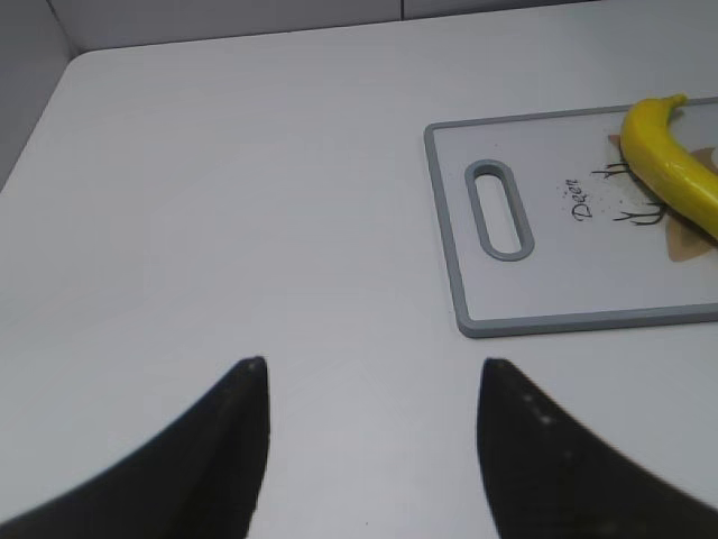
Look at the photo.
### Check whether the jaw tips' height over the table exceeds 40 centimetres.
no

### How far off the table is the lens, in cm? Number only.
33

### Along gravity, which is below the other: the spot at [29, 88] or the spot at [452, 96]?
spot at [452, 96]

